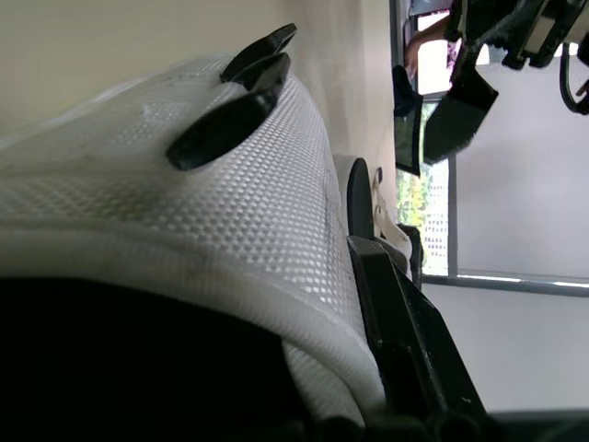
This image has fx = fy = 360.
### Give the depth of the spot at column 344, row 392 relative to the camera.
5.7cm

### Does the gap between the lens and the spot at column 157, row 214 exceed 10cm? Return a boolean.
false

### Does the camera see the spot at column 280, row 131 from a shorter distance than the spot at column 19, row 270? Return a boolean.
false

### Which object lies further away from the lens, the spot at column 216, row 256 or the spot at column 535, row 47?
the spot at column 535, row 47

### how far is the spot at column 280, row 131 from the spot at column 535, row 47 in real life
21.5cm

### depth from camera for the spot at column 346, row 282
6.4cm

